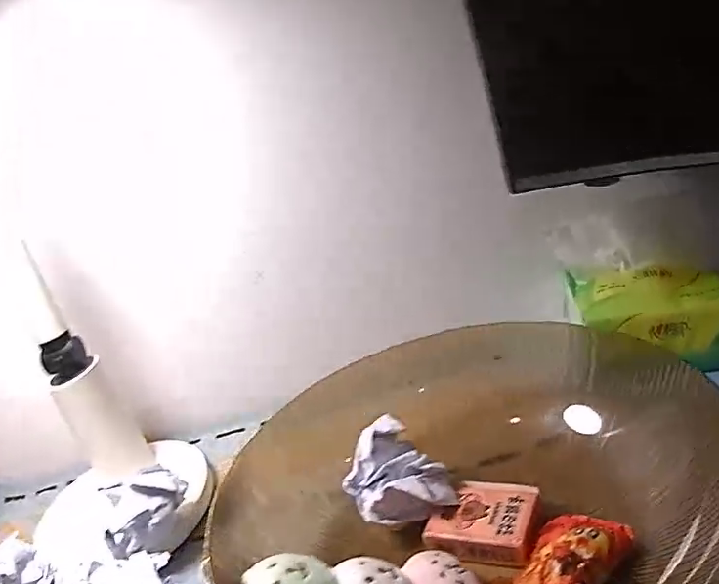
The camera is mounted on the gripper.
**Does the gap between the lens and the spot at pixel <684, 97> exceed 500 mm? Write 1 for yes and 0 for no.**
0

**Need depth of the spot at pixel <592, 178> from the camera. Answer in mm. Just the number.**
355

**Let me know the depth of the orange snack pack located at <561, 576>. Answer in mm. Just the number.**
242

**distance from camera to the green tissue pack located at <658, 310>, in mm? Just the number.**
398

**Is the spot at pixel <258, 466> farther from the camera than the spot at pixel <342, 9>, or is it the other way around?**
spot at pixel <342, 9>

**What is the true 3D distance from the green tissue pack located at <658, 310> to the paper ball located at <400, 479>, in mm? Just the number.**
232

**What distance separates the paper ball located at <400, 479> from the camera, in mm? Just the number.**
311

